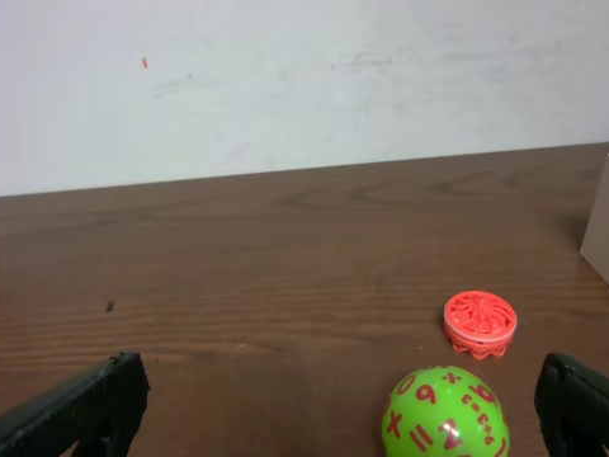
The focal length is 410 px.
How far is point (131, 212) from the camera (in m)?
0.539
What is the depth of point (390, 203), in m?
0.505
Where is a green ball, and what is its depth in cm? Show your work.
Position in the image: (442, 417)
Edge pixels: (383, 411), (501, 411)
Size in pixels = 501 - 383 = 118 px
Actual size ~ 6.0 cm
Distance from the camera = focal length * actual size / size in pixels = 410 * 6.0 / 118 = 20.8 cm
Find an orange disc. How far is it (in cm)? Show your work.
Position in the image: (478, 315)
Edge pixels: (445, 311), (511, 336)
Size in pixels = sqrt((511 - 445)**2 + (336 - 311)**2) = 71 px
Actual size ~ 4.9 cm
Distance from the camera = focal length * actual size / size in pixels = 410 * 4.9 / 71 = 28.3 cm
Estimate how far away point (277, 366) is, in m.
0.308
